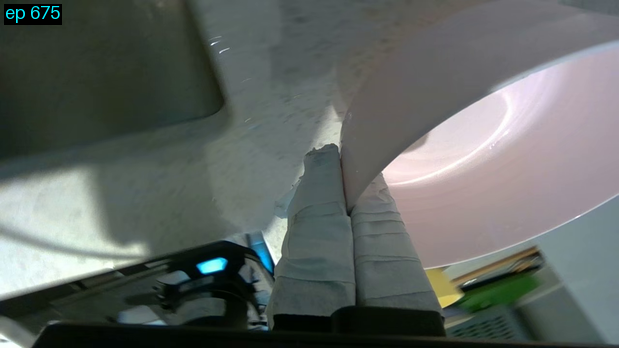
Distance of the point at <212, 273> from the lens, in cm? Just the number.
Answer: 36.6
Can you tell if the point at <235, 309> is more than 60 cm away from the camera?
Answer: no
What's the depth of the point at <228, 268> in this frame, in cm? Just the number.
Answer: 36.8
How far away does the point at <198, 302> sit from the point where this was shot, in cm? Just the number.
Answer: 34.9
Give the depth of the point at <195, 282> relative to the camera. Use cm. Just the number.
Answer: 36.3
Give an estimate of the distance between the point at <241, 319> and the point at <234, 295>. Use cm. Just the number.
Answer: 2.7
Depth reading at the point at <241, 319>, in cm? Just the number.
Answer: 35.1
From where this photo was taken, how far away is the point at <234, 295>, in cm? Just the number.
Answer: 36.4
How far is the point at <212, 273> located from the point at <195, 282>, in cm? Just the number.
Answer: 2.1
